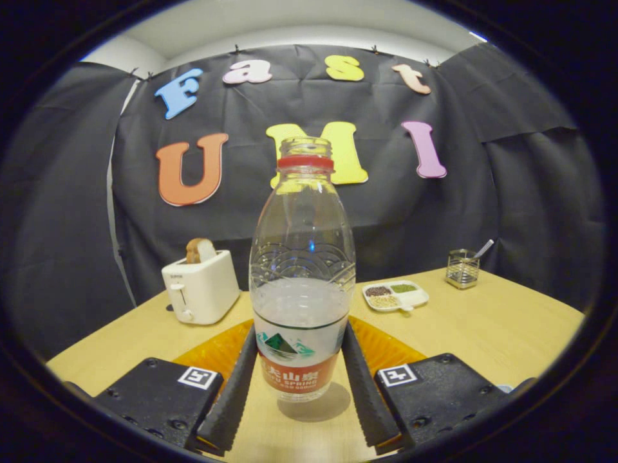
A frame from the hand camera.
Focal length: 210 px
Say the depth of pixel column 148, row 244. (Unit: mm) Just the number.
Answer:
646
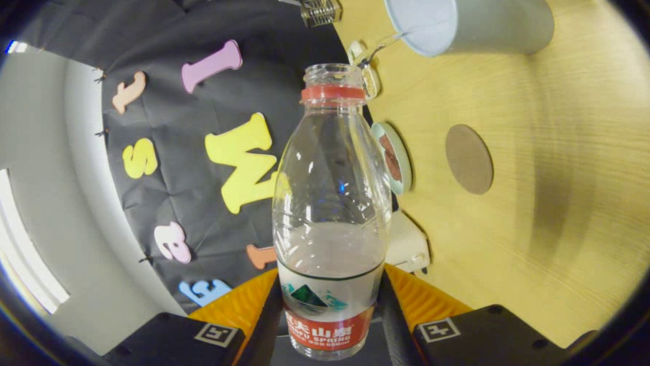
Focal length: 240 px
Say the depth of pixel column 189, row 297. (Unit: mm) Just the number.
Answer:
1079
